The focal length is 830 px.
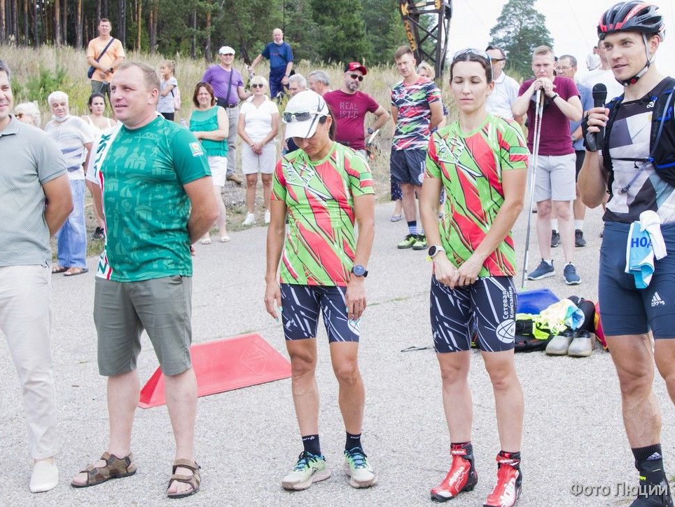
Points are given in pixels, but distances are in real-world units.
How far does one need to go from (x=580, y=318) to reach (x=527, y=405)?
128cm

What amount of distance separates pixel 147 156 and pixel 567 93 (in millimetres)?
5460

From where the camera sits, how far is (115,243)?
4207mm

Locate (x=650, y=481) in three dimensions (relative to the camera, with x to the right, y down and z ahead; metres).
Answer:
(1.37, 0.99, 3.59)

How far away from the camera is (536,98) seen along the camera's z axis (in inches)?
318

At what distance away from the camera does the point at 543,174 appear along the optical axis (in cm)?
828

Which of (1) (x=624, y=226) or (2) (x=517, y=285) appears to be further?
(2) (x=517, y=285)

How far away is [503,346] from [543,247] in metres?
4.71

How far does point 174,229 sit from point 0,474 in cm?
166

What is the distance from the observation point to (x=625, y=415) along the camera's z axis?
3678mm

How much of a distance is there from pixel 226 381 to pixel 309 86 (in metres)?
7.21

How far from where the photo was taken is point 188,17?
49441 mm

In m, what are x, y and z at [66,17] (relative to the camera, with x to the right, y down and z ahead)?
(-13.60, -11.83, 41.95)

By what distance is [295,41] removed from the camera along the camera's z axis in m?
67.3

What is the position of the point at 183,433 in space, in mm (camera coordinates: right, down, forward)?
(-790, 922, 4268)

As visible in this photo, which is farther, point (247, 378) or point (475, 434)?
point (247, 378)

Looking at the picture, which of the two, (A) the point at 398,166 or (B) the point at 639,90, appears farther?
(A) the point at 398,166

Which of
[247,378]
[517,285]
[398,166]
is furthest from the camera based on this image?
[398,166]

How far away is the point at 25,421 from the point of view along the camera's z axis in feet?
17.3

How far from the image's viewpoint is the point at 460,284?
3872mm

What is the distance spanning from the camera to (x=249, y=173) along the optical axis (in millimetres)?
11832

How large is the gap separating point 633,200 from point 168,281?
7.38 ft

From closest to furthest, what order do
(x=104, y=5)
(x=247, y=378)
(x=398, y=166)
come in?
(x=247, y=378)
(x=398, y=166)
(x=104, y=5)
